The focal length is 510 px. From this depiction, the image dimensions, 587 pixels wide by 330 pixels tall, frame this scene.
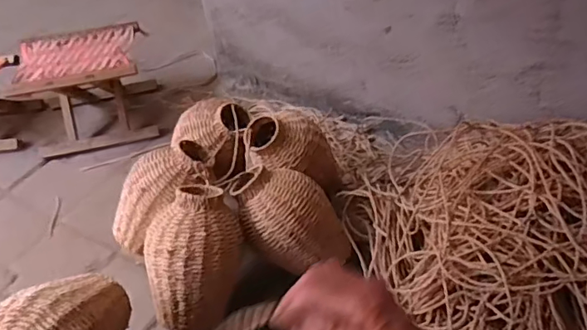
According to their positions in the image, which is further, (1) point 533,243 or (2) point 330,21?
(2) point 330,21

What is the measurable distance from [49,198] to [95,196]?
0.115 meters

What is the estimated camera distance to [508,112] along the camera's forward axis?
117.6cm

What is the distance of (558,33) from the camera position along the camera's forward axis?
99.3 cm

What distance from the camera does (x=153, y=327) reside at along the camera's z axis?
3.555 ft

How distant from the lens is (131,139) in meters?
1.533

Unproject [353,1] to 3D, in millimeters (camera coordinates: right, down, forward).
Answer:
(144, -390, 1220)

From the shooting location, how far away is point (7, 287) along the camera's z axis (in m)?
1.184

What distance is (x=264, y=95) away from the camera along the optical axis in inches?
64.03

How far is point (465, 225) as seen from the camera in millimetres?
863

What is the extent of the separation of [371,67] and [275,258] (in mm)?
600

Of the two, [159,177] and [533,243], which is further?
[159,177]

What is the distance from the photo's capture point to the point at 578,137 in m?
0.988

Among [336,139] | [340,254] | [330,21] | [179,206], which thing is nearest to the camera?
[179,206]

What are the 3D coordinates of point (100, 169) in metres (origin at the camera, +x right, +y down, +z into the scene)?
(-0.524, 0.013, 1.452)

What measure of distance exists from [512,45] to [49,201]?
1.178 m

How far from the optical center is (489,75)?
1.141m

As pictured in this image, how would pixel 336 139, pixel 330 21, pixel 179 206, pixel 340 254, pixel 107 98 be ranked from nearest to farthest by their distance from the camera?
pixel 179 206, pixel 340 254, pixel 330 21, pixel 336 139, pixel 107 98

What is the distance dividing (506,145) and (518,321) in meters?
0.326

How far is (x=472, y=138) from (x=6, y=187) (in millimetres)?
1199

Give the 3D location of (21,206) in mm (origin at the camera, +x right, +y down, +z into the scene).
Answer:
(-684, 106, 1353)

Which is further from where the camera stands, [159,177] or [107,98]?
[107,98]

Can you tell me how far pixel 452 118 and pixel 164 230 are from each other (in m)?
0.771
